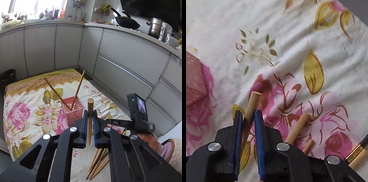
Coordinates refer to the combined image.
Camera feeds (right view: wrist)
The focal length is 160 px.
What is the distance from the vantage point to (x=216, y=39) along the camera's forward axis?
0.242 m

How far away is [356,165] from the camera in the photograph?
14.3cm

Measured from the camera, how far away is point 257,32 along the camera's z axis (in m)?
0.221

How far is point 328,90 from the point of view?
0.172 metres

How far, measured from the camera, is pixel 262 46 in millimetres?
211

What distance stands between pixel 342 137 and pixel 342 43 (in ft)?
0.349

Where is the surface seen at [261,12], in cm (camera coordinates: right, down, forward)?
(-2.0, -12.0, 22.8)

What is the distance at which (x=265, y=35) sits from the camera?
0.214m

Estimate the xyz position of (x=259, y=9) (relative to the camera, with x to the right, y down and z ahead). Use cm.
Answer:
(-2.4, -12.8, 23.1)

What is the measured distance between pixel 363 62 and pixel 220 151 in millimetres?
169

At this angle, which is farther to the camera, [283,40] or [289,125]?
[283,40]

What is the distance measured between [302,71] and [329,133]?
0.251 feet

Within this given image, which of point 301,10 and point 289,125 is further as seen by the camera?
point 301,10

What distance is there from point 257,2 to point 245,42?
7.9 cm

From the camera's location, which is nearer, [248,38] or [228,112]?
[228,112]

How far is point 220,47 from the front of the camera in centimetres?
23.4

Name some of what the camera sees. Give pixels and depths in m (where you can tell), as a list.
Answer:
- black chopstick (366, 138): 0.145 m
- wooden chopstick (253, 100)
- loose chopsticks (297, 128): 0.169 m

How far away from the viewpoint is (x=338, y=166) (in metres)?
0.067
